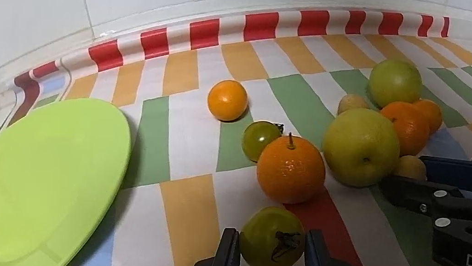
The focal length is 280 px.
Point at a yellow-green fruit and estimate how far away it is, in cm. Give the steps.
Location: (273, 237)
Opposite edges: (248, 264), (296, 216)
Apparent size = √((296 - 248)² + (264 - 216)²) = 68 px
True size ≈ 2.8 cm
Distance from the camera = focal length · true size / apparent size = 280 · 2.8 / 68 = 11.5 cm
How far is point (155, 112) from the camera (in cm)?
24.4
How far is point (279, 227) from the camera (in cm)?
11.2
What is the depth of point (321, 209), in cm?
17.0
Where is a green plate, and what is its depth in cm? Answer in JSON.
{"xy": [41, 187], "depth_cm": 17.3}
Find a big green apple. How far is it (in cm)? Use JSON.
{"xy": [360, 145], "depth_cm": 15.8}
